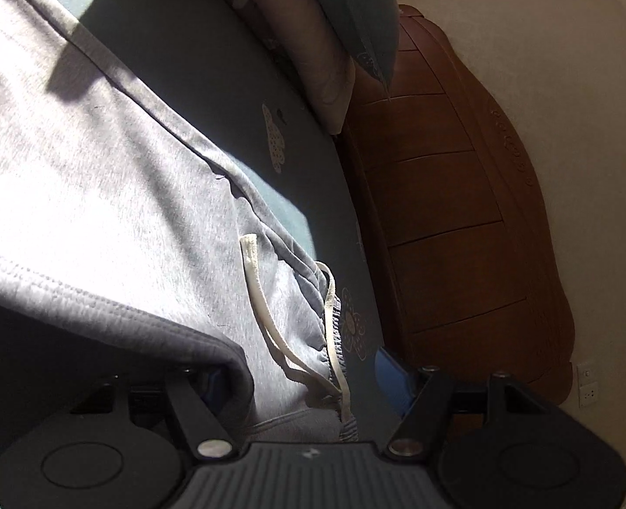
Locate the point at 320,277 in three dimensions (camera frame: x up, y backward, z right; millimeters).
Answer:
(-33, -472, 11)

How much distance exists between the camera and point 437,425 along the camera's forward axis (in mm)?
67

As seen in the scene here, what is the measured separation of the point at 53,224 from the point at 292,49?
69.6 cm

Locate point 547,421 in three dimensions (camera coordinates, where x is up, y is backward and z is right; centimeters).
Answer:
(-4.0, -5.8, 5.9)

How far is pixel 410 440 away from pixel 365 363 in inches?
24.07

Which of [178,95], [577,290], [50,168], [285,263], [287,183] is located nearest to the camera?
[50,168]

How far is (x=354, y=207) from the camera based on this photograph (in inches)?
39.52

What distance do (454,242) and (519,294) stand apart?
0.27 meters

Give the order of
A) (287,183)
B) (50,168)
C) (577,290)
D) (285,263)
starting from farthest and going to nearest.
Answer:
(577,290) > (287,183) > (285,263) > (50,168)

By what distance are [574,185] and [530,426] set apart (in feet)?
4.21

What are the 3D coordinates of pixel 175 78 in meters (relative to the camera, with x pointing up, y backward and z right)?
(0.182, -0.280, -0.139)

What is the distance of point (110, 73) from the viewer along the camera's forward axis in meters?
0.18

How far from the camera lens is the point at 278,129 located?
551 millimetres

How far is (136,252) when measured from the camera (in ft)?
0.62

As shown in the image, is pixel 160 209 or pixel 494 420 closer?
pixel 494 420

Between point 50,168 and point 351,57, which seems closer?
point 50,168

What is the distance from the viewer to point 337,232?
2.384 ft

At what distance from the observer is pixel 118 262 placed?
0.559ft

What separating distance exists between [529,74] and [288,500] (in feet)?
5.20

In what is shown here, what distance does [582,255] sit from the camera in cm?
86.0

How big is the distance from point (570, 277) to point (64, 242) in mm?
1246

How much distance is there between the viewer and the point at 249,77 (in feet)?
1.60

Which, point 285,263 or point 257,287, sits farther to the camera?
point 285,263
